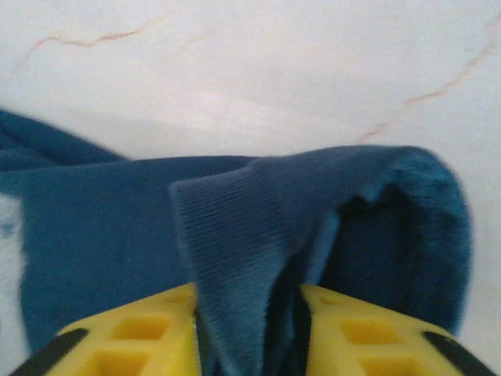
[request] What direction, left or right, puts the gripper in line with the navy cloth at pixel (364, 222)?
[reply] Hmm, right.
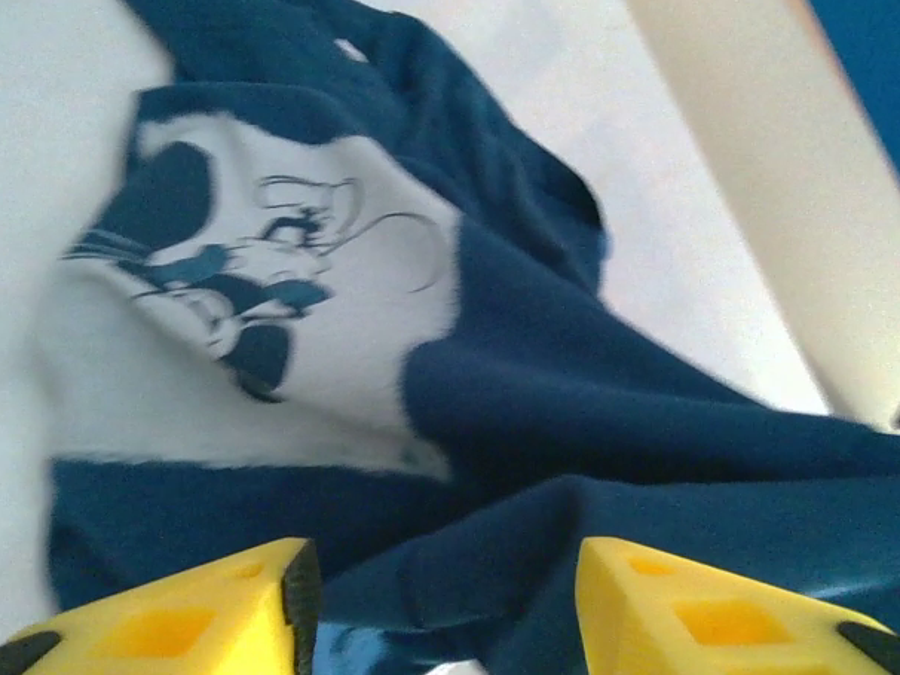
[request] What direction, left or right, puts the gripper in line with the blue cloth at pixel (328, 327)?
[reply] Hmm, left.
